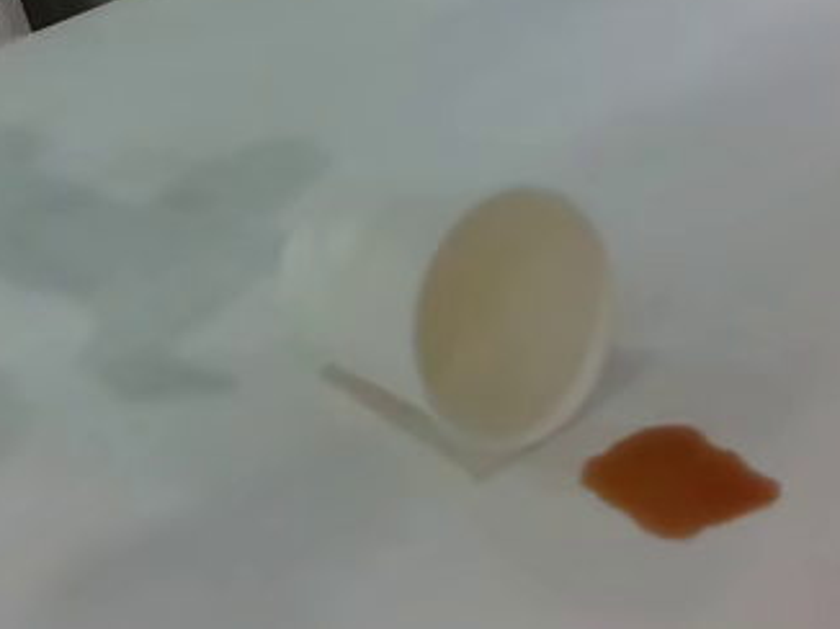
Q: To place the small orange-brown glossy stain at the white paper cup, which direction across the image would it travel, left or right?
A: left
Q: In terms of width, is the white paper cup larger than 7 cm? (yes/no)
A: yes
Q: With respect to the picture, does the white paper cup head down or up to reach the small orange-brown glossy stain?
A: down
